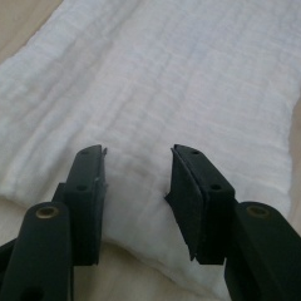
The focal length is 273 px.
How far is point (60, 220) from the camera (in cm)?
6.5
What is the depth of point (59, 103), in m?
0.125
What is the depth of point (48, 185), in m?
0.096
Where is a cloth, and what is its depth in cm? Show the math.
Position in the image: (172, 82)
Edges: (35, 34), (291, 161)
Size in the image = √((291 − 35)² + (161 − 34)²) = 286 px
True size ≈ 14.9 cm
Distance from the camera = focal length × true size / size in the image = 273 × 14.9 / 286 = 14.2 cm
